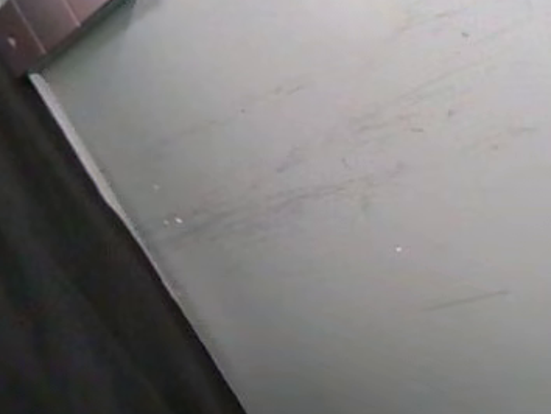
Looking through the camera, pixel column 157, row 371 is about 100 cm away.
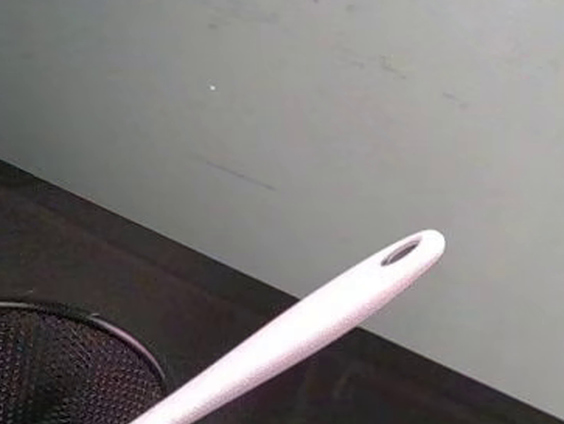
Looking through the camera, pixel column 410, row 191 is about 71 cm away.
